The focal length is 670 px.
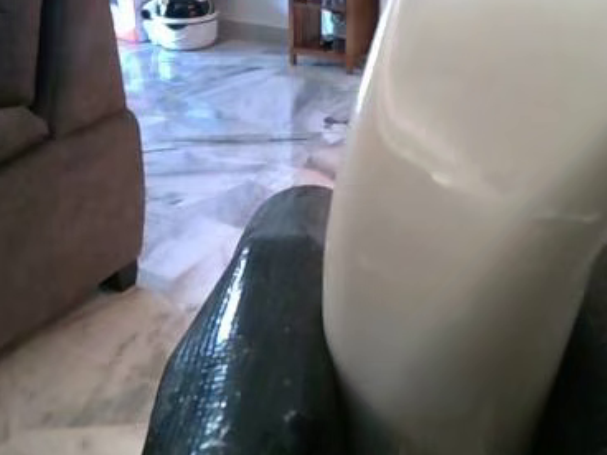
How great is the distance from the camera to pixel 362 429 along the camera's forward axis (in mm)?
65

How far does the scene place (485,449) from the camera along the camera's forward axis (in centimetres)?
6.4

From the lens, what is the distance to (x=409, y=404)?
0.061 metres

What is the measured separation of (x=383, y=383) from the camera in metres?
0.061

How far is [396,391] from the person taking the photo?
6.1 cm

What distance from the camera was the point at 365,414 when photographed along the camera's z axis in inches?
2.52
